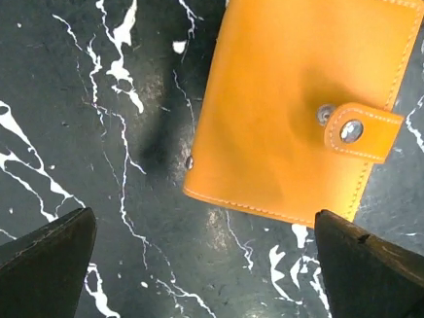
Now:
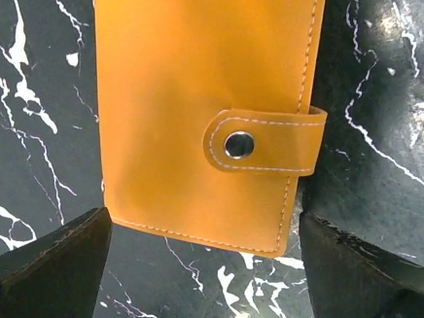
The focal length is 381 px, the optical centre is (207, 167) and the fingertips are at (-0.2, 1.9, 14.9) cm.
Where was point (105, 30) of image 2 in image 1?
[236, 25]
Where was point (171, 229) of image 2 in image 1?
[253, 205]
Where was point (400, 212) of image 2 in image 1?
out of view
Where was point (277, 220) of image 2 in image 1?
[350, 200]
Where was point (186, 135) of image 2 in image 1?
[295, 121]
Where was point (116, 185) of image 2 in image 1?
[205, 163]
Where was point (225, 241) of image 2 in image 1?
[302, 217]
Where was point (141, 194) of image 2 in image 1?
[230, 172]
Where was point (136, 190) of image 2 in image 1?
[226, 168]
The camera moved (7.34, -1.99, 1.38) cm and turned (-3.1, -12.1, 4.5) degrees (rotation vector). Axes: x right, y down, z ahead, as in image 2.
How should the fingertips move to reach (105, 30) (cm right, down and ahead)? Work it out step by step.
Same point in image 1: (236, 25)
Lens distortion: small
Corrected for the turn = (236, 25) rotated by (3.1, 12.1, -4.5) degrees = (308, -10)
Disparity in x = 308 - 105 = 203 px
Pixels from centre = 308 - 207 = 101 px
Depth = (focal length · move right - pixels from centre · move ahead) / disparity = (381 · 7.34 - 101 · 1.38) / 203 = (2796.54 - 139.38) / 203 = 2657.16 / 203 = 13.1 cm
Right of the camera = (x - centre x) · depth / focal length = (105 - 207) · 13.1 / 381 = -3.5 cm
Down from the camera = (y - centre y) · depth / focal length = (30 - 167) · 13.1 / 381 = -4.7 cm
From the fingertips = (right, down, depth) - fingertips = (-3.5, -4.7, 13.1) - (-0.2, 1.9, 14.9) = (-3.3, -6.6, -1.8) cm
Is that point where the fingertips would close? no
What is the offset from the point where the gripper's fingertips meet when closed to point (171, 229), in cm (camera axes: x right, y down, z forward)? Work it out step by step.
Same point in image 1: (253, 205)
Lens distortion: small
Corrected for the turn = (253, 205) rotated by (3.1, 12.1, -4.5) degrees = (340, 178)
Disparity in x = 340 - 171 = 169 px
Pixels from centre = 340 - 207 = 133 px
Depth = (focal length · move right - pixels from centre · move ahead) / disparity = (381 · 7.34 - 133 · 1.38) / 169 = (2796.54 - 183.54) / 169 = 2613 / 169 = 15.5 cm
Right of the camera = (x - centre x) · depth / focal length = (171 - 207) · 15.5 / 381 = -1.5 cm
Down from the camera = (y - centre y) · depth / focal length = (229 - 167) · 15.5 / 381 = 2.5 cm
From the fingertips = (right, down, depth) - fingertips = (-1.5, 2.5, 15.5) - (-0.2, 1.9, 14.9) = (-1.3, 0.6, 0.6) cm
Is that point where the fingertips would close? yes
